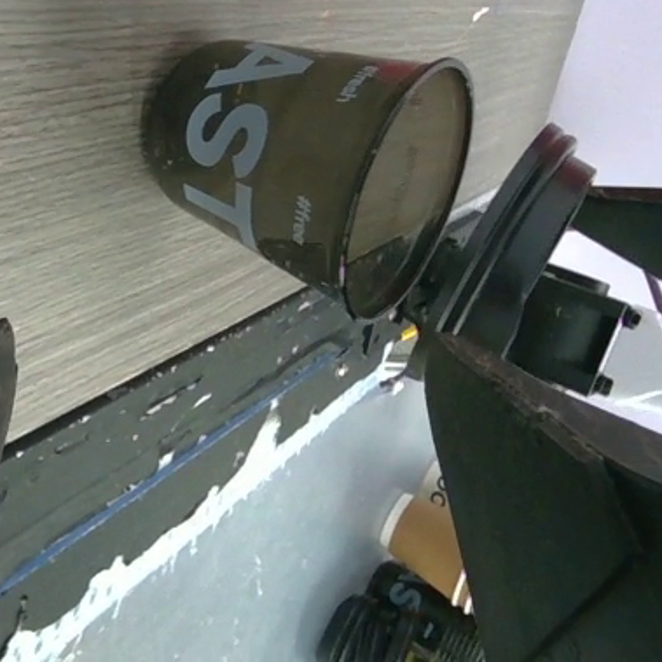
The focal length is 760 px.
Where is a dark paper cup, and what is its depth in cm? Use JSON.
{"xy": [304, 142], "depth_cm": 21.9}
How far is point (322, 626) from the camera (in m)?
0.732
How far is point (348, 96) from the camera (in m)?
0.217
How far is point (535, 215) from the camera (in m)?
0.198
